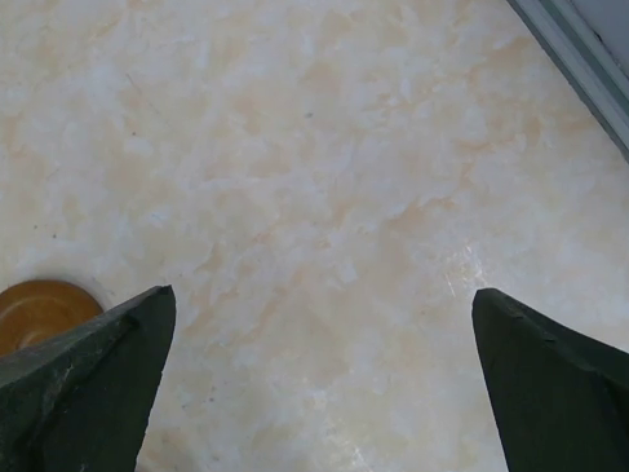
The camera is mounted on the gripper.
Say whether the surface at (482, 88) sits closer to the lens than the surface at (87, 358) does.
no
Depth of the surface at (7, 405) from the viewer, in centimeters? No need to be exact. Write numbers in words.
seven centimetres
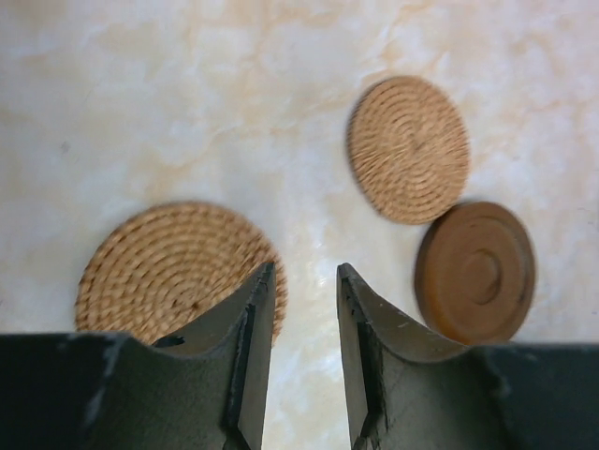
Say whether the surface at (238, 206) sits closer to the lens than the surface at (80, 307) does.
no
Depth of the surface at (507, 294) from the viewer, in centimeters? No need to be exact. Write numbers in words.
twenty-seven centimetres
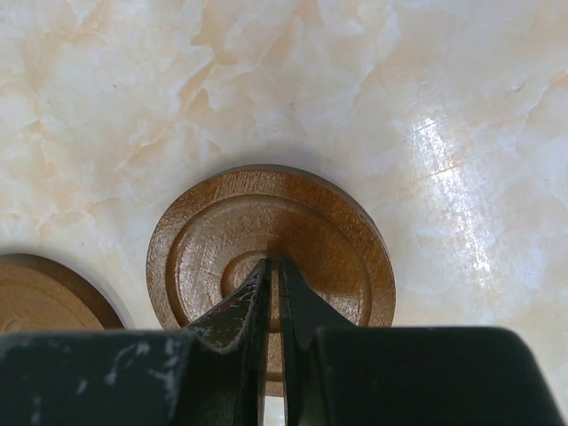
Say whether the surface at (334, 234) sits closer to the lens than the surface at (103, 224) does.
yes
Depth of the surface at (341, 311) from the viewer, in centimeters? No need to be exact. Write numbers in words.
fifteen centimetres
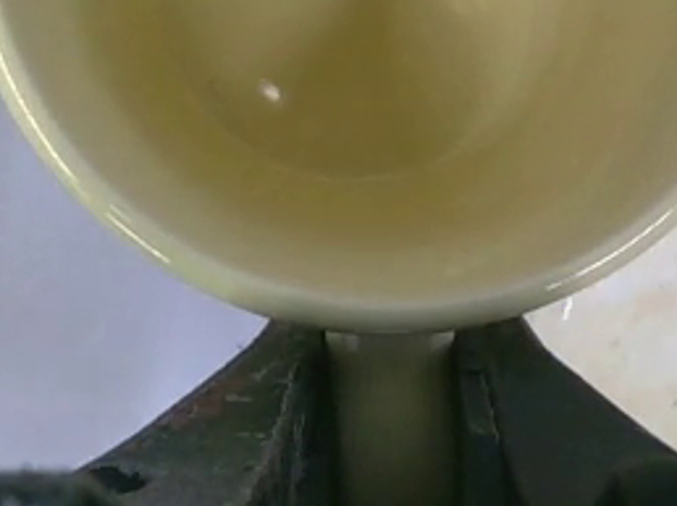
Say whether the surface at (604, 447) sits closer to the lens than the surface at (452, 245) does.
yes
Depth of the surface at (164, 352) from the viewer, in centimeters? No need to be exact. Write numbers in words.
twenty-four centimetres
